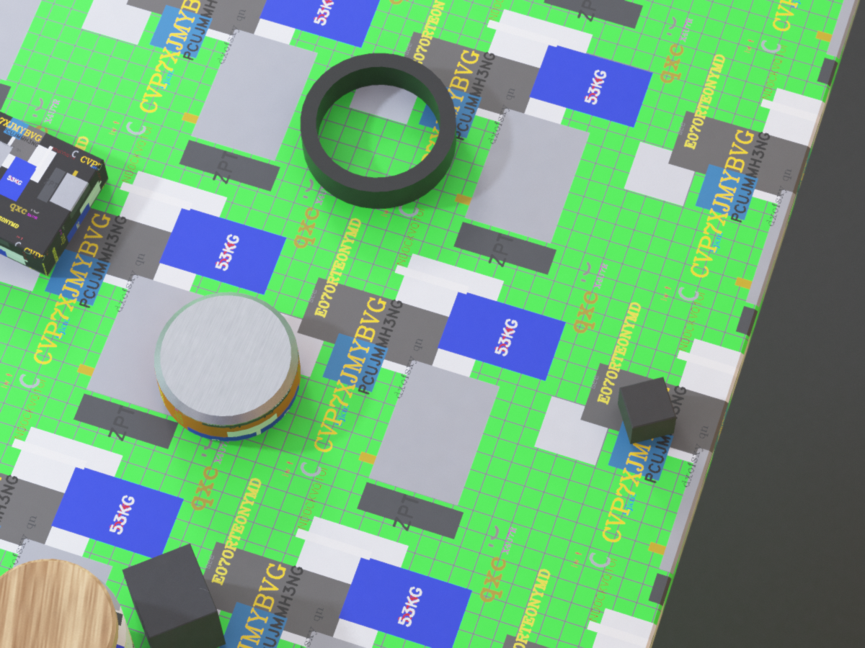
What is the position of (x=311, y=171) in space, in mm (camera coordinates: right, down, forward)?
(-75, -94, 1856)

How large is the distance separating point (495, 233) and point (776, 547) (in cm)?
81.8

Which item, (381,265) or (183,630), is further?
(381,265)

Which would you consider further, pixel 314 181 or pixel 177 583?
pixel 314 181

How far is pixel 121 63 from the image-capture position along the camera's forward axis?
189.0 centimetres

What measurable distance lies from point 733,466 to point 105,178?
0.910 meters

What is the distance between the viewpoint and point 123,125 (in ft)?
6.144

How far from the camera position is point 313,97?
185.2 cm

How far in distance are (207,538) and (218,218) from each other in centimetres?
20.7

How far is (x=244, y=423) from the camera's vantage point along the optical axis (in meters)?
1.761

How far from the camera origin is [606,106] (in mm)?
1874

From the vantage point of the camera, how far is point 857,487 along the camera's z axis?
259.8 cm

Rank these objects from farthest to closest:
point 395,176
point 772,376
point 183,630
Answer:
point 772,376 > point 395,176 > point 183,630

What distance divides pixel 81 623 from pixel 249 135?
381 millimetres

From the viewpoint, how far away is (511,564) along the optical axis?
1756 mm

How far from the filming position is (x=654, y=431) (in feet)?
5.823

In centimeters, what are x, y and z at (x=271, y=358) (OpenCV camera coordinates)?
(-9.4, 2.1, 177.1)
